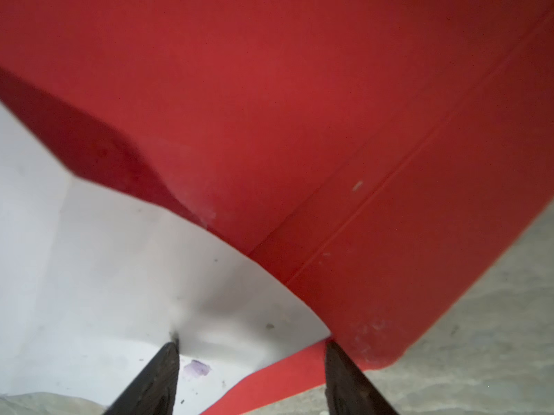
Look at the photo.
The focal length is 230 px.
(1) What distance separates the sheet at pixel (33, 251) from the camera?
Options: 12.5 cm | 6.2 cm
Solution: 6.2 cm
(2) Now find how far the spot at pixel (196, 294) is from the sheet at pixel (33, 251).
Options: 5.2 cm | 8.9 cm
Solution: 5.2 cm
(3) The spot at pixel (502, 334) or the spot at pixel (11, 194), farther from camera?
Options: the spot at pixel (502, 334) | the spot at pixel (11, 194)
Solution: the spot at pixel (502, 334)
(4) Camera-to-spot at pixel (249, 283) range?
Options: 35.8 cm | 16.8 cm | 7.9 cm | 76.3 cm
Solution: 7.9 cm
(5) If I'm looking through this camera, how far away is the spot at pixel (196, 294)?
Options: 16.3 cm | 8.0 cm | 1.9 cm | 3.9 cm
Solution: 8.0 cm
